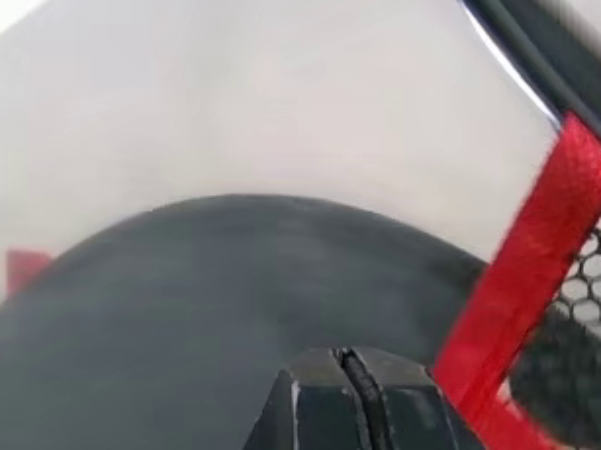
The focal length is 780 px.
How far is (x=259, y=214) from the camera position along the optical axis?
0.972 feet

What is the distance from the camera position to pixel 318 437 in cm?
7.0

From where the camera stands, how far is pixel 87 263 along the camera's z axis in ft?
0.93

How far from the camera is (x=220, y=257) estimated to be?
279 mm

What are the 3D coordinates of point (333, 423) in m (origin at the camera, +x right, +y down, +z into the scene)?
(0.003, 0.019, 0.072)

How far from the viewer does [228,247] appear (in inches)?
11.17

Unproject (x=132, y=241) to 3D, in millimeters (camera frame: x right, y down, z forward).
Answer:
(-64, 7, 291)

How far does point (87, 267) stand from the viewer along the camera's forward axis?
281mm

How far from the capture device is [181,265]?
0.28 meters

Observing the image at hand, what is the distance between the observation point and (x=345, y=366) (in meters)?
0.09

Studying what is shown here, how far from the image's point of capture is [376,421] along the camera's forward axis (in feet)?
0.24
